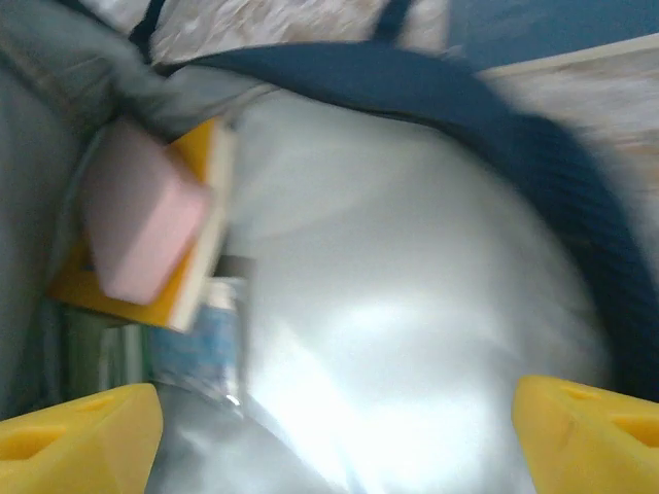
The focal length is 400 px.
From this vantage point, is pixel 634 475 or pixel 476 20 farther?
pixel 476 20

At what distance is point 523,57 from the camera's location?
240 mm

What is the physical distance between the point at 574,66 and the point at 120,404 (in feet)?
0.904

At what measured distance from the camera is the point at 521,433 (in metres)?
0.092

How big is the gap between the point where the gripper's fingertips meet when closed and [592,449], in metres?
0.051

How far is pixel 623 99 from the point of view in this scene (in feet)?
0.711

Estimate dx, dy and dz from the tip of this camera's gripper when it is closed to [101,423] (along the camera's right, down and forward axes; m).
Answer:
(-0.043, -0.003, -0.020)

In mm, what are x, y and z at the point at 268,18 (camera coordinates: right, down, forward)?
(-61, -219, 383)

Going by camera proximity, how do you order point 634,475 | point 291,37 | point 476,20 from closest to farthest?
point 634,475, point 476,20, point 291,37

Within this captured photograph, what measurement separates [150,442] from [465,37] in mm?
281

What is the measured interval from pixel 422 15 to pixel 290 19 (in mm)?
133

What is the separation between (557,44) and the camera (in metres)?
0.230

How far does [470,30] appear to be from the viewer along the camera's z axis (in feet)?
0.858

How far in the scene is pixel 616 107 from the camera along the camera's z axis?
0.218 meters

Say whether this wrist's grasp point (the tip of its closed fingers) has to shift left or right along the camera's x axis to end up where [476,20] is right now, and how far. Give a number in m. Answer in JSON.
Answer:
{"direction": "right", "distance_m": 0.093}

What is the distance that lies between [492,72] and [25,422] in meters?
0.278

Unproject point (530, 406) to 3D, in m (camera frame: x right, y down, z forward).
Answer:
(0.044, 0.035, 0.087)

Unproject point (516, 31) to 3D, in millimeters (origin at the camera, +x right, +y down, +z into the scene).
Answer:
(113, -132, 244)

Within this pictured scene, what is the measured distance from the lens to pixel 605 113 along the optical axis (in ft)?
0.721

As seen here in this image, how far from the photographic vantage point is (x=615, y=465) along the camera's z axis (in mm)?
63

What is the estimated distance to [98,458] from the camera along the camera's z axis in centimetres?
7.2

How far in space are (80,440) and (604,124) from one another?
0.265m

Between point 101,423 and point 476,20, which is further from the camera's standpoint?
point 476,20

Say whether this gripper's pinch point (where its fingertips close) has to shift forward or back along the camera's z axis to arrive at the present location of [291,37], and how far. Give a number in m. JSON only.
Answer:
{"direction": "forward", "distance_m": 0.267}

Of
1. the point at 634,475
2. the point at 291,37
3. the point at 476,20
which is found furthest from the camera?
the point at 291,37
